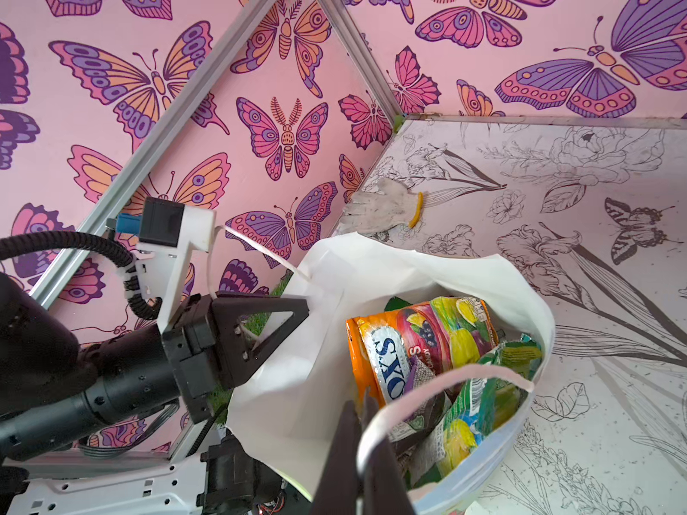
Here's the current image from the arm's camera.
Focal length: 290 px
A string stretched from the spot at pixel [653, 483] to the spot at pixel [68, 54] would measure 0.87 m.
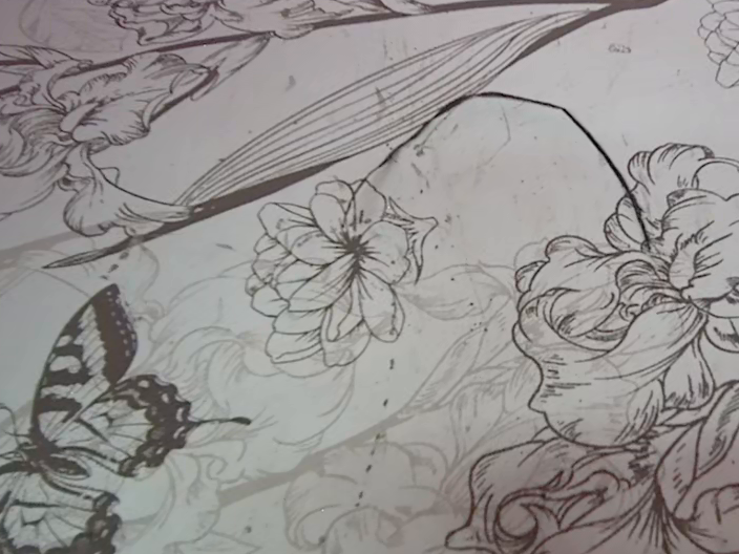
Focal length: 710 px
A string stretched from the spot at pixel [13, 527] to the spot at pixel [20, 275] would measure 0.08 m.
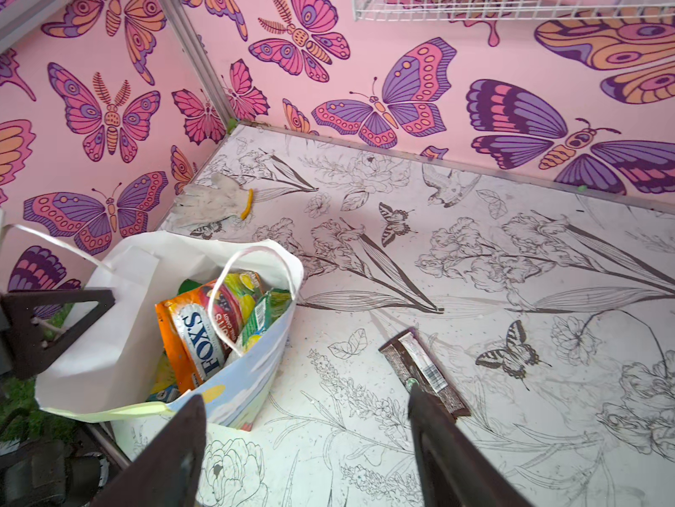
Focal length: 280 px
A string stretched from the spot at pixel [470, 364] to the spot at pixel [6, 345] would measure 0.51 m.
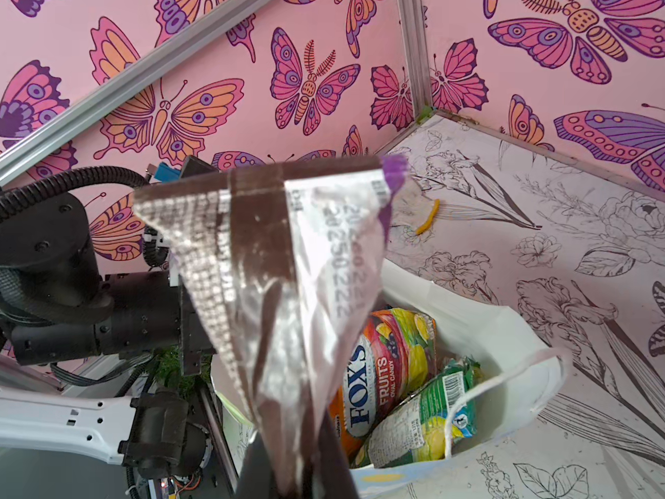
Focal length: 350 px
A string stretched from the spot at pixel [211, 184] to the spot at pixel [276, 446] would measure 0.05 m.
